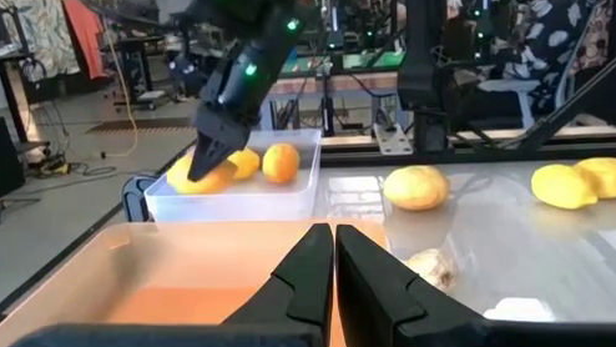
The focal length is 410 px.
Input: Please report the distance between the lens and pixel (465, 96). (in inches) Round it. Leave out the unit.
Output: 25
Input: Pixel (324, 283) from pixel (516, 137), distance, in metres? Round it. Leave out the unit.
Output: 0.66
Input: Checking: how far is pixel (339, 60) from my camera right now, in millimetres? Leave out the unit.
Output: 1786
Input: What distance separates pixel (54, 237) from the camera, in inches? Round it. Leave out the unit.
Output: 91
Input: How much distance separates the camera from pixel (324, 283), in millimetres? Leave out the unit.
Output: 70
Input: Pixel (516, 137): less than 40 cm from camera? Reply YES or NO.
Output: NO
